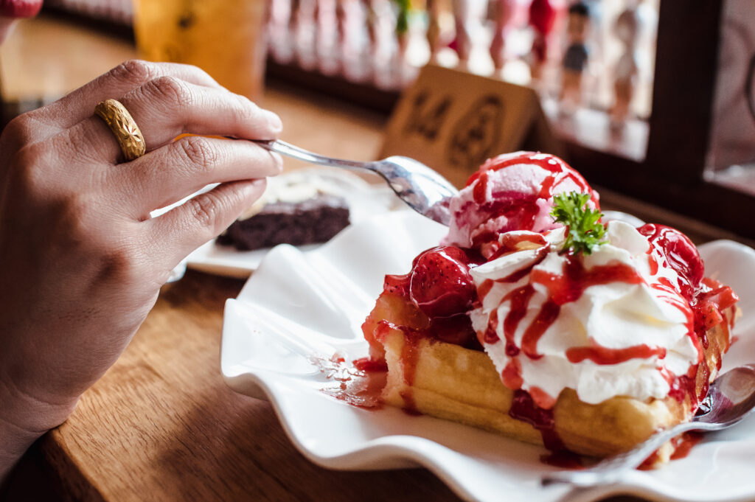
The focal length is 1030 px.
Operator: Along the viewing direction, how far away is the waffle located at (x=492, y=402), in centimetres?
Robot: Roughly 33.6 centimetres.
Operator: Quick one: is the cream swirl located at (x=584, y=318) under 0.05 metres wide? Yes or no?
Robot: No.
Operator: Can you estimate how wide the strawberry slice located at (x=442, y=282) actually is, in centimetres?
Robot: Roughly 2.4 centimetres.
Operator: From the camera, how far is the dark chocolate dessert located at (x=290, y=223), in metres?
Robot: Roughly 0.499 metres.
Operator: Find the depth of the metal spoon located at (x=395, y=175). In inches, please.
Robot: Roughly 16.8 inches.
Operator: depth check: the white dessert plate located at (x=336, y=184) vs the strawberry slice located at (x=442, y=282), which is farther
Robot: The white dessert plate.
